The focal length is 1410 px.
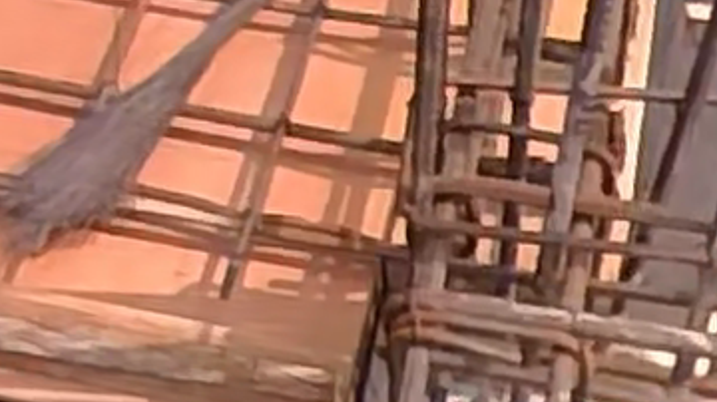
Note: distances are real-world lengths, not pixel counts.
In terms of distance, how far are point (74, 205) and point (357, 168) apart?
0.240m

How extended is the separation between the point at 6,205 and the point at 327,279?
0.274 metres

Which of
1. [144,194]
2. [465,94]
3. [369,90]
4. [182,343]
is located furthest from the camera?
[369,90]

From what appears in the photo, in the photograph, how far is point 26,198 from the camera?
1.137 metres

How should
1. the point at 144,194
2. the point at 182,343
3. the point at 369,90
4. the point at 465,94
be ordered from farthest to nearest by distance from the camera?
the point at 369,90 > the point at 144,194 > the point at 182,343 > the point at 465,94

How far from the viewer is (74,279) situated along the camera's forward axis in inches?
45.00

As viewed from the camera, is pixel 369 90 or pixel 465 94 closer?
pixel 465 94

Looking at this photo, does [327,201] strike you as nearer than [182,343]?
No

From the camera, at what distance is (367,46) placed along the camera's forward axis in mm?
1270

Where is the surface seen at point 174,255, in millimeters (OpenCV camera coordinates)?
(-150, 45, 1143)

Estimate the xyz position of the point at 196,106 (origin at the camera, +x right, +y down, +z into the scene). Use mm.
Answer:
(-139, -81, 1201)

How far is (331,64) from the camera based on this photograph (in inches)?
50.29

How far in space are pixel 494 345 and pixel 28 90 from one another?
0.604 m

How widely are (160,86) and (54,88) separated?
101 millimetres

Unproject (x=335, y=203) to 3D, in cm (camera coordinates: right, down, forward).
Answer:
(-2.0, 0.3, 120.8)

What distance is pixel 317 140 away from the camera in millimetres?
1189

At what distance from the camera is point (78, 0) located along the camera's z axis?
132.1cm

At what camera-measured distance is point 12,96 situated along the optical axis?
48.92 inches

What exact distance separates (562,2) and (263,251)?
381mm

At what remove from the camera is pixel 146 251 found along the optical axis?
1.149 metres

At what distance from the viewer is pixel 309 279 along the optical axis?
3.676 feet

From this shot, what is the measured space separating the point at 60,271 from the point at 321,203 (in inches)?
8.91
